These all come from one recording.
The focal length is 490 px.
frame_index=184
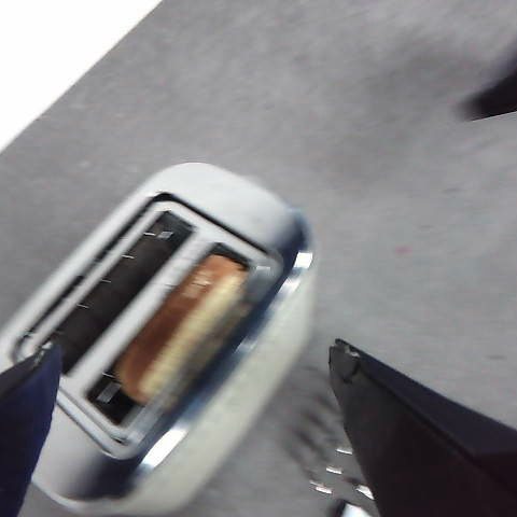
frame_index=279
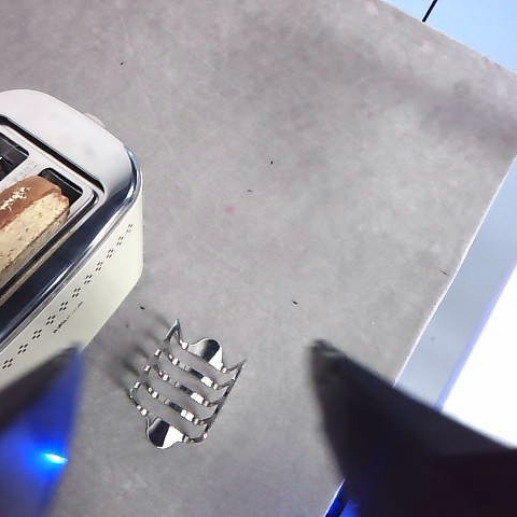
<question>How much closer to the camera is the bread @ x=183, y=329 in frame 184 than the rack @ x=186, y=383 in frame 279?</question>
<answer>0.202 m</answer>
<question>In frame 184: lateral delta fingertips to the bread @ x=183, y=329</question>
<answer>0.007 m left</answer>
